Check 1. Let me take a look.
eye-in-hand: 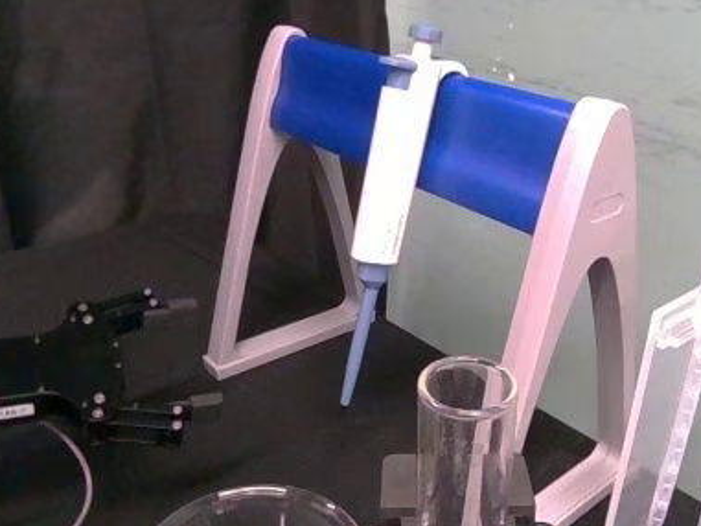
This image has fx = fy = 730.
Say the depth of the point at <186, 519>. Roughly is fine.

approx. 31 centimeters

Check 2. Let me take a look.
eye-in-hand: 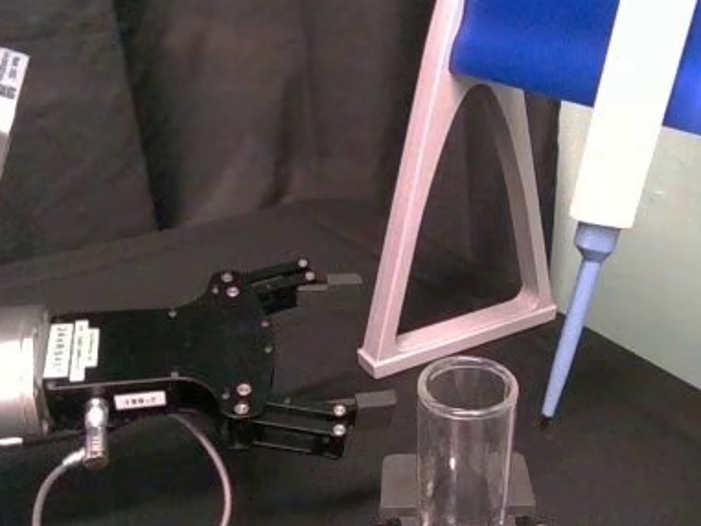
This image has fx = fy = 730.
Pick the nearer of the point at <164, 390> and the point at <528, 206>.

the point at <164, 390>

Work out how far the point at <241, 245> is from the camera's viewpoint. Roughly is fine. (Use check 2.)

approx. 71 centimeters

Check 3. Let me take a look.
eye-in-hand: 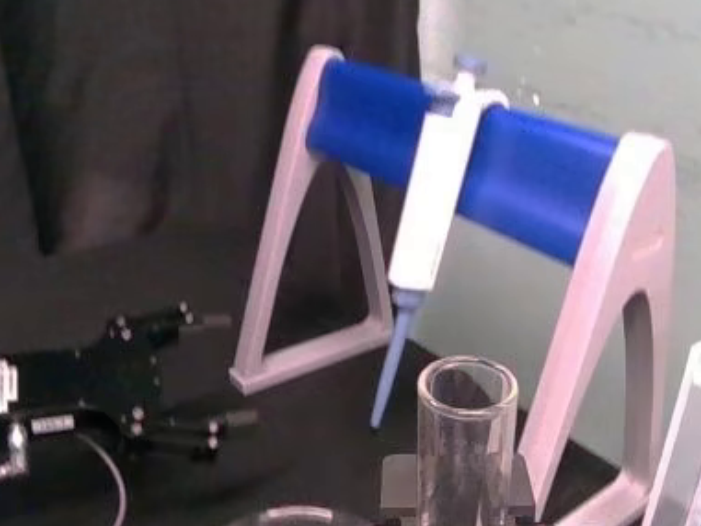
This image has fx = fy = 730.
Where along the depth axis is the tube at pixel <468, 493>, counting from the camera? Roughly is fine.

approx. 14 centimeters

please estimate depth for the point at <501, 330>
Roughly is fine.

approx. 100 centimeters

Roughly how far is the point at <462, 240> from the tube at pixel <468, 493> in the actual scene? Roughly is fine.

approx. 88 centimeters

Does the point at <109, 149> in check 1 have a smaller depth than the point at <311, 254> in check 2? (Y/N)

N

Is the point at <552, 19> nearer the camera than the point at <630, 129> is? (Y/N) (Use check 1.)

N

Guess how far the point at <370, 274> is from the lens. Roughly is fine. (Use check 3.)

approx. 66 centimeters

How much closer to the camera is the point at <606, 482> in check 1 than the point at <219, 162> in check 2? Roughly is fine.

28 centimeters

